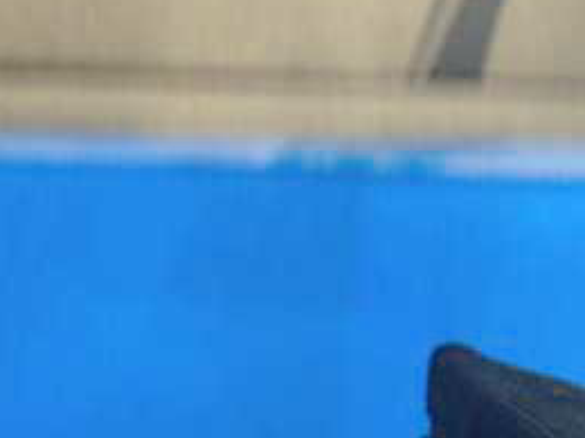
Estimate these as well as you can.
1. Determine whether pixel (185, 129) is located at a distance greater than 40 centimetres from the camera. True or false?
false
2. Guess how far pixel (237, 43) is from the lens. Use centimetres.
roughly 14 centimetres
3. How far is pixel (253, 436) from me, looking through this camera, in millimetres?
roughly 216 millimetres
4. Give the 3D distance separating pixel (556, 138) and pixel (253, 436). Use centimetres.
roughly 9 centimetres
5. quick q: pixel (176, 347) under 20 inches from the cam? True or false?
true
